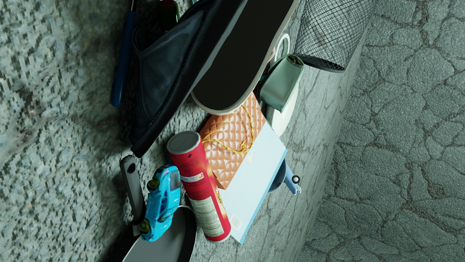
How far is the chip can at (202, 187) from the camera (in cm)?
54.0
